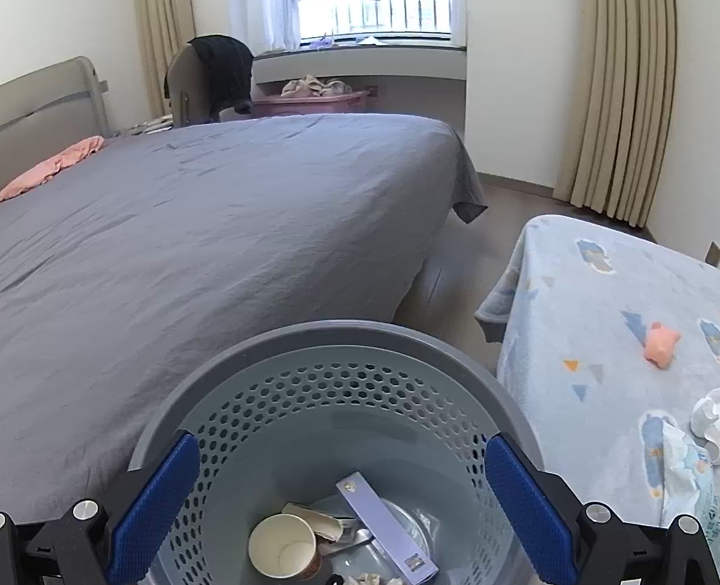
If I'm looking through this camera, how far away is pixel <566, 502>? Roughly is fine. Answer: 0.07 m.
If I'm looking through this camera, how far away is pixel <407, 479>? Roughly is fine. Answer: 0.36 m.
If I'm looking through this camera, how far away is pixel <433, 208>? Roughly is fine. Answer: 0.86 m.
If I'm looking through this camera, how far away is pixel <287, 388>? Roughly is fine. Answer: 0.31 m.
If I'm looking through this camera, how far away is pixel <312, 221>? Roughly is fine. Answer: 0.47 m.
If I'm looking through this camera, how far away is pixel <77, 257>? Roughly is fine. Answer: 0.41 m.
